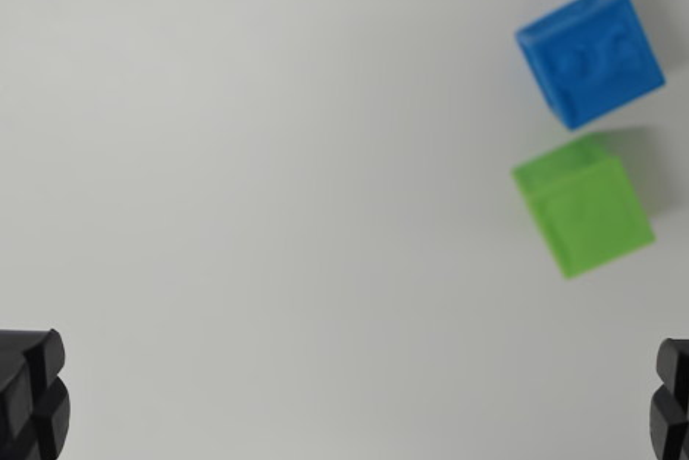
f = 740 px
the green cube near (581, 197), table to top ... 5 centimetres
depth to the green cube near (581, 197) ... 41 centimetres
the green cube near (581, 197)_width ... 5 centimetres
